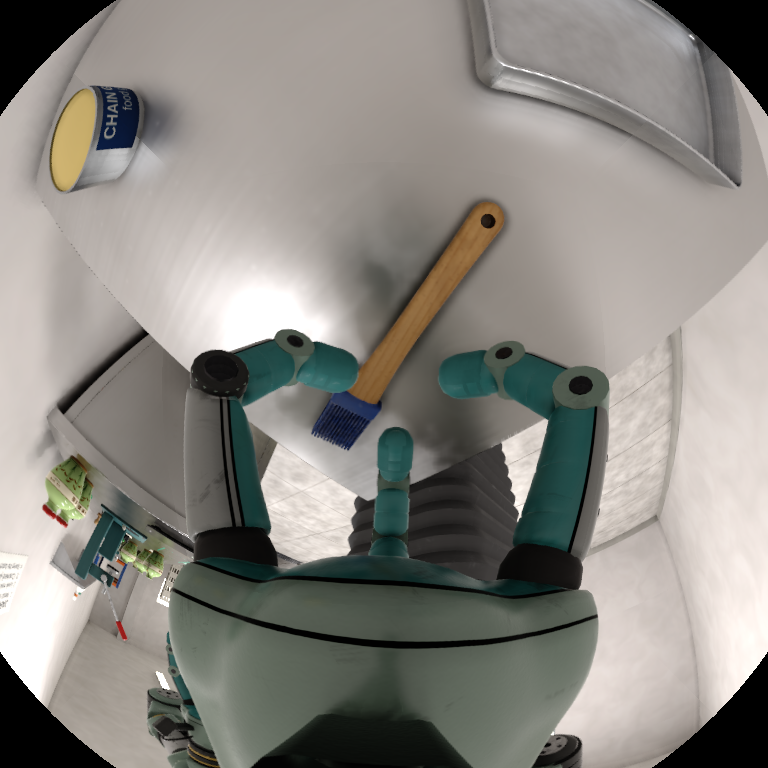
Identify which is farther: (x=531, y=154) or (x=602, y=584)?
(x=602, y=584)

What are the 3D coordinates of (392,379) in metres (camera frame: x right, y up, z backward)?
(0.006, 0.003, -0.199)

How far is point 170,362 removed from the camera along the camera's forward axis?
776 mm

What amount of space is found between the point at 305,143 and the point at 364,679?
186 millimetres

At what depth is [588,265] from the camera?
133mm

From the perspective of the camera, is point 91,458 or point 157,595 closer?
point 91,458

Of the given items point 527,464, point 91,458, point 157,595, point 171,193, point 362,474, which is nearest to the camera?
point 171,193

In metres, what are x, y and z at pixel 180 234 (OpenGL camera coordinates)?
(-0.139, 0.102, -0.138)

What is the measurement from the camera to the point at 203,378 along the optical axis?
0.065m

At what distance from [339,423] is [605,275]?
221mm

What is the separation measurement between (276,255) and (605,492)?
9.251 ft

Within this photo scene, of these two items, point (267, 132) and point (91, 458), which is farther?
point (91, 458)

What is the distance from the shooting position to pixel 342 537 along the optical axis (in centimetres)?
245.9

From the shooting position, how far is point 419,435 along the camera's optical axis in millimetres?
231

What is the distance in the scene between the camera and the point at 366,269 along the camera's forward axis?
0.153 metres

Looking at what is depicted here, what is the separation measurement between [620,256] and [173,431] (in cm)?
99.9

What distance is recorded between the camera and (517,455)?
5.051 ft

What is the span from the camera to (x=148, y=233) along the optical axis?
0.443ft

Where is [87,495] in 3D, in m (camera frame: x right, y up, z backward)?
(-0.958, -0.360, -0.493)

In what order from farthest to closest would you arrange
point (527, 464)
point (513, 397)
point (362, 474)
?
point (527, 464), point (362, 474), point (513, 397)

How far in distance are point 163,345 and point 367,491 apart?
25.2cm

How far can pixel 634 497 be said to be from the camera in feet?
6.299

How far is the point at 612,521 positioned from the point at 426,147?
3.785 metres
